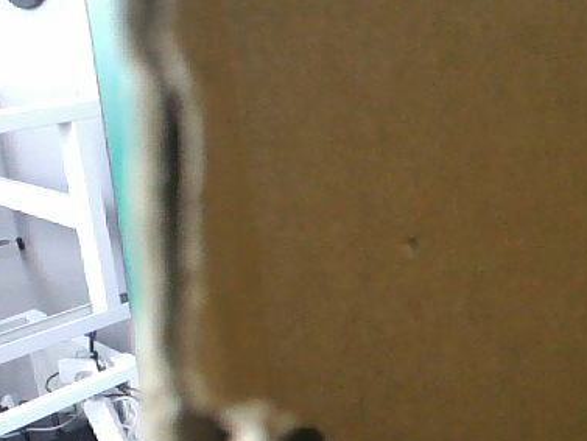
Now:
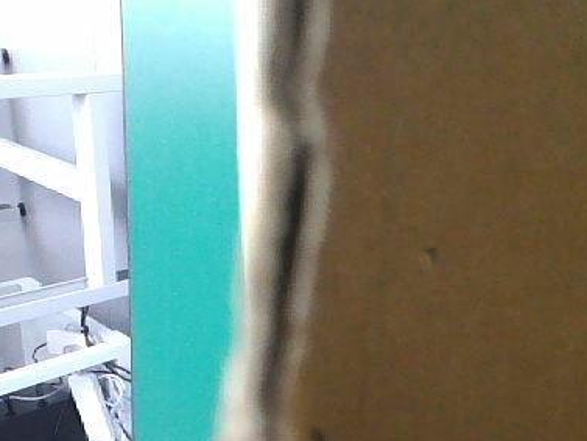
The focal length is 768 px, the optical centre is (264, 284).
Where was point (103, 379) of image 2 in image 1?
[118, 402]
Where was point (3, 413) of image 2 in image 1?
out of view
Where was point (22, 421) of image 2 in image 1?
out of view
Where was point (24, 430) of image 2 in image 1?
out of view
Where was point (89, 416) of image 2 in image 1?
out of view
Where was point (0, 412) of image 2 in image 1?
out of view
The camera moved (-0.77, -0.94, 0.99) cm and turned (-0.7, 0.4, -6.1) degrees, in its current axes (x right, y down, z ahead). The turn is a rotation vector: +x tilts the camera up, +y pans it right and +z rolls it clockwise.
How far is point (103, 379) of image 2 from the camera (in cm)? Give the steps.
Same point in image 1: (118, 402)
Lens distortion: small
Corrected for the turn = (118, 402) rotated by (0.7, -0.4, 6.1) degrees = (101, 376)
Disparity in y = 376 - 379 = -3 px, too small to triangulate
Depth ≈ 233.5 cm
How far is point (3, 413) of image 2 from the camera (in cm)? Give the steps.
Same point in image 1: out of view, so can't triangulate
Depth ≈ 232.7 cm
